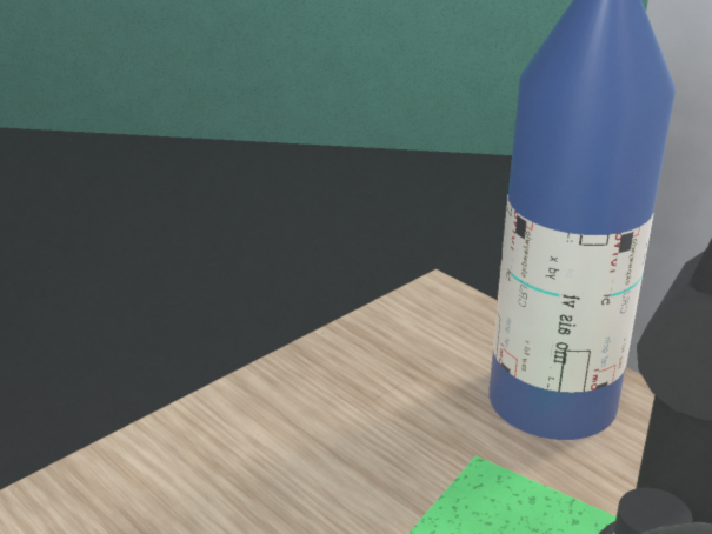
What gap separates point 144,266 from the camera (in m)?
2.717

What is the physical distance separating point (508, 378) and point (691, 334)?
0.804 feet

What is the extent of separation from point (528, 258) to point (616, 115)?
10.7 centimetres

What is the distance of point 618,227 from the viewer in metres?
0.618

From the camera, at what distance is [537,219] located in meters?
0.627

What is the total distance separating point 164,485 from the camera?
652mm

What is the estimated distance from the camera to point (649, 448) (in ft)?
1.703

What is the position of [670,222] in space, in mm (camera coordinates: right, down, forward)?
(308, -43, 1043)

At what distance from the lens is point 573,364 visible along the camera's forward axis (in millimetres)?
665

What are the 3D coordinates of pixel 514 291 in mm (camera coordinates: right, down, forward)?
(100, 15, 663)

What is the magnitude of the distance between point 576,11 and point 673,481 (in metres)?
0.259

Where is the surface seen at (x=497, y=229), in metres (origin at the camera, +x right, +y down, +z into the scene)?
(0.390, -0.102, 2.909)

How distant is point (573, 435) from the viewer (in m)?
0.696

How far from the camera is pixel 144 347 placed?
2.402m

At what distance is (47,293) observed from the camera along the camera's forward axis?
2.597 m

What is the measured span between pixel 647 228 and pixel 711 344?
7.57 inches
